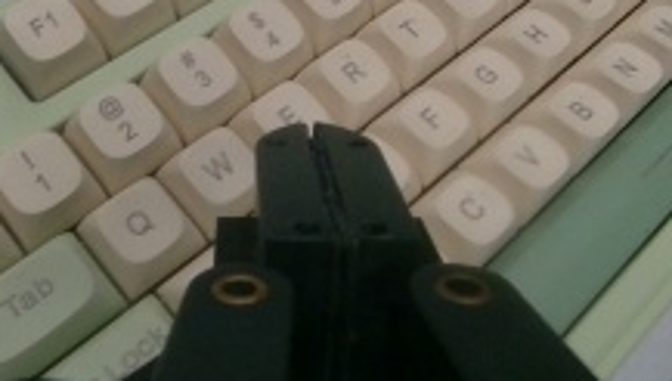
How far away does the point at (320, 32) sit from the point where this was shot?
approx. 15.0 cm
How far is the point at (75, 29) to the point at (51, 230)?
approx. 4.3 cm
What is the distance between the camera and the point at (17, 202)?
approx. 11.5 cm
Which is nearer in depth, the point at (462, 280) or the point at (447, 32)?
the point at (462, 280)
If I'm looking through this camera, how far away is the point at (75, 29)?
approx. 13.1 cm
Distance, the point at (462, 280) to the point at (159, 258)?
approx. 6.5 cm
What's the camera depth reading for the point at (159, 258)?
approx. 12.0 cm
Depth reading at the point at (51, 230)?
approx. 11.9 cm
